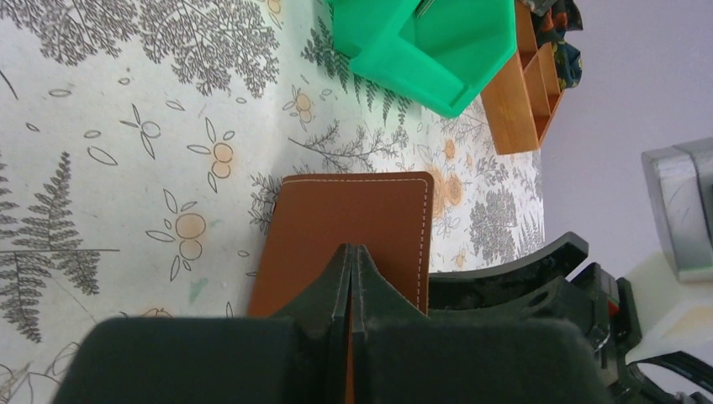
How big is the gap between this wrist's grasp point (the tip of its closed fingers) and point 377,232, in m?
0.01

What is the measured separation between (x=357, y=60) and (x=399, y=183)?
3.35 inches

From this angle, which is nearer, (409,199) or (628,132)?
(409,199)

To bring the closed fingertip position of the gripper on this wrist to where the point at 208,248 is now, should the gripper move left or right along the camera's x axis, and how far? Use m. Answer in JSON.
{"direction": "left", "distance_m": 0.064}

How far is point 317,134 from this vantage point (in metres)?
0.21

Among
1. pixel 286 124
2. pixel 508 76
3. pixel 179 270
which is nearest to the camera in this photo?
pixel 179 270

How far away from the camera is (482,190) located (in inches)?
15.69

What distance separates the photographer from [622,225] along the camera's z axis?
0.56 m

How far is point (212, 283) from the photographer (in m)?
0.16

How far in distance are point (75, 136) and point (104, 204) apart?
0.03m

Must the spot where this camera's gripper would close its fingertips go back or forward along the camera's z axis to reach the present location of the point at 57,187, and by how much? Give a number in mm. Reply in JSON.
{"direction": "back", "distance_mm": 30}

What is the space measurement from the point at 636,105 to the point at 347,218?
2.020ft

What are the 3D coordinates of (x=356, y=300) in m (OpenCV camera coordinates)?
(-0.001, 0.023, 0.088)

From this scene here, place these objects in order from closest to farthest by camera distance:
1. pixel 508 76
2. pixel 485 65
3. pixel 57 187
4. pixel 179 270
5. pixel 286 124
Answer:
pixel 57 187
pixel 179 270
pixel 286 124
pixel 485 65
pixel 508 76

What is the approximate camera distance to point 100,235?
0.419ft

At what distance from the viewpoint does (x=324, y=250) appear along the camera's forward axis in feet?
0.52

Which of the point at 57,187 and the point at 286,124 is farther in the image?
the point at 286,124

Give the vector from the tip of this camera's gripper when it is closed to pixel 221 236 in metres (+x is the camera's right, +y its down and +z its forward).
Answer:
(-0.059, -0.005, 0.013)

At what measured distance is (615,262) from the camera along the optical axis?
1.830ft

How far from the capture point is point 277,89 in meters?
0.19

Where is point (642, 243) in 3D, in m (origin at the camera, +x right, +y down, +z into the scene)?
(0.429, 0.057, 0.539)

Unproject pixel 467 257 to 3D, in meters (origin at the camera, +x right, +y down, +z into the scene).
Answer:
(0.109, 0.051, 0.361)

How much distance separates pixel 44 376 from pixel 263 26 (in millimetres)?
173

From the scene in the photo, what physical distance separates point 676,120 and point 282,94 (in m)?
0.61

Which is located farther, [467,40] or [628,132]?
[628,132]

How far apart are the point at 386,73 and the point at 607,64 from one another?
0.57 metres

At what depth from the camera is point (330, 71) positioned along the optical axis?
0.733 feet
